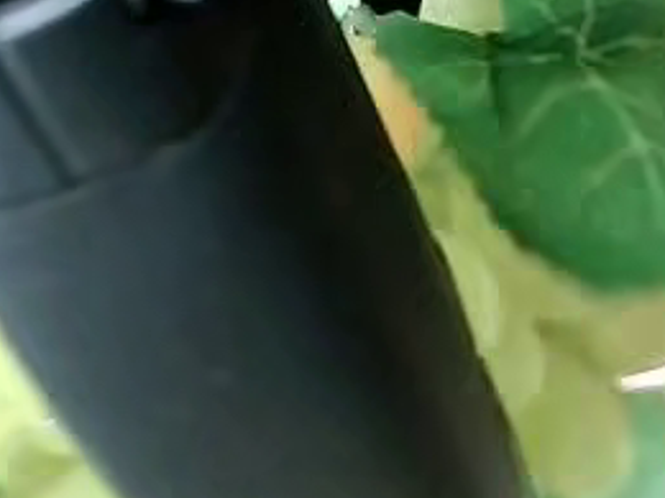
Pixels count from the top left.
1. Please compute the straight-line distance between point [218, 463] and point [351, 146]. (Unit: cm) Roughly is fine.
Around 3 centimetres
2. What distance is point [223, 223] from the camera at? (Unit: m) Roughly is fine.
Around 0.06 metres
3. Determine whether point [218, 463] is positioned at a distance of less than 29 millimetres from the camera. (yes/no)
No
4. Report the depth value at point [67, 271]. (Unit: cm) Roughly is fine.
Around 6 centimetres
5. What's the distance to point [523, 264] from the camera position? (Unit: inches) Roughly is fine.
Around 4 inches
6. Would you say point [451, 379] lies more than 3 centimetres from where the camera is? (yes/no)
Yes
